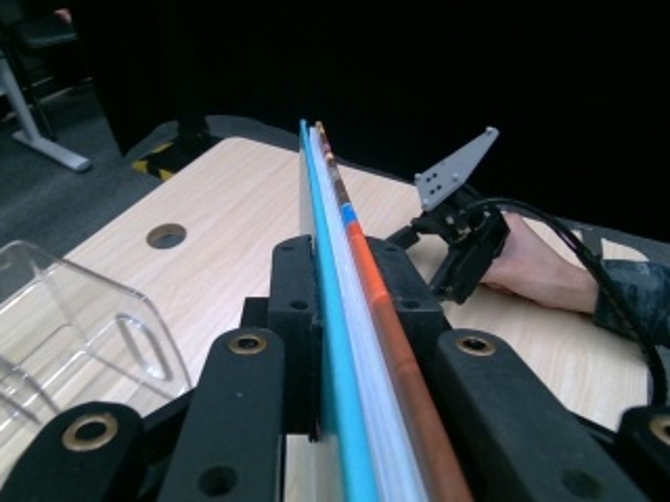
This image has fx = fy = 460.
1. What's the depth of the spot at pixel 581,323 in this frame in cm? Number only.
47.1
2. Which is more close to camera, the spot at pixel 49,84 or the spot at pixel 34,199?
spot at pixel 34,199
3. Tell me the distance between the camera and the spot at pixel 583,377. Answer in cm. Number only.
42.4
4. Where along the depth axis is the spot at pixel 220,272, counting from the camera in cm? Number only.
50.5
